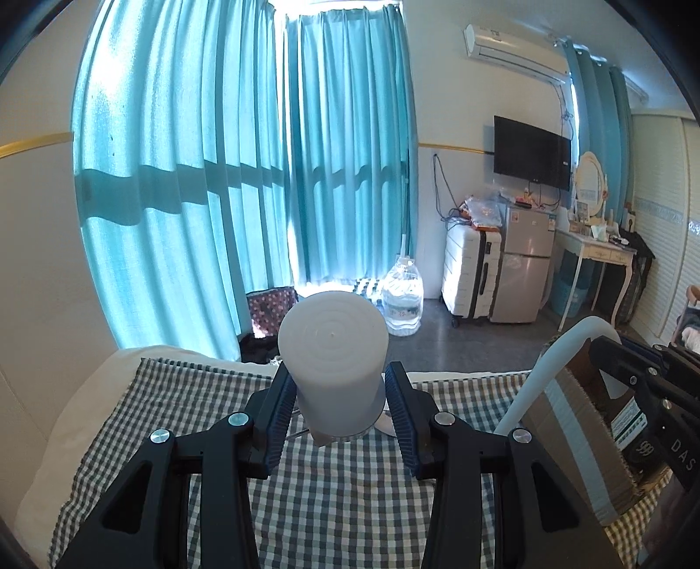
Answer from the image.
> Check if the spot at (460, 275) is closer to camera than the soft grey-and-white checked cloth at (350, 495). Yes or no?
no
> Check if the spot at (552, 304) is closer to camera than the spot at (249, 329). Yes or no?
no
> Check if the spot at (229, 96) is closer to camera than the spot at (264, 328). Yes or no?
yes
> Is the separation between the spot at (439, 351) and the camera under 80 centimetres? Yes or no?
no
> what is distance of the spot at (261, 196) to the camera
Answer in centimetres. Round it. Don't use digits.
one hundred forty-nine centimetres
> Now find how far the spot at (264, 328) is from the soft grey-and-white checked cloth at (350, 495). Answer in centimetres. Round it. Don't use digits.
one hundred thirty-nine centimetres
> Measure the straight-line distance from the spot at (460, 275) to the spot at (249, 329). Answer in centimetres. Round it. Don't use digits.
one hundred twenty-nine centimetres
